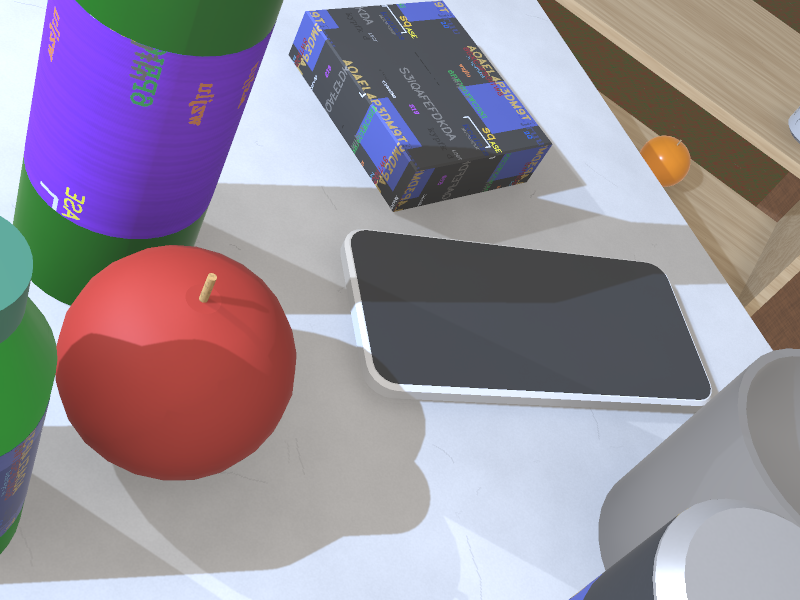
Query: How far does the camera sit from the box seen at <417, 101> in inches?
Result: 17.2 inches
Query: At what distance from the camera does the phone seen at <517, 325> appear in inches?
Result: 16.0 inches
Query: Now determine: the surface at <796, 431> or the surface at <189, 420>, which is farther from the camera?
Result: The surface at <796, 431>
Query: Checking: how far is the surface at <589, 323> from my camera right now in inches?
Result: 16.7 inches
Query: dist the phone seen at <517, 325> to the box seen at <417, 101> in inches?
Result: 4.1 inches
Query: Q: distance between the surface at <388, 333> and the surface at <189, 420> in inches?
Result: 4.5 inches
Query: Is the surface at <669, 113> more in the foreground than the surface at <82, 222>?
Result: No
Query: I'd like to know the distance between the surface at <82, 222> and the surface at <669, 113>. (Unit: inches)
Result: 83.2 inches
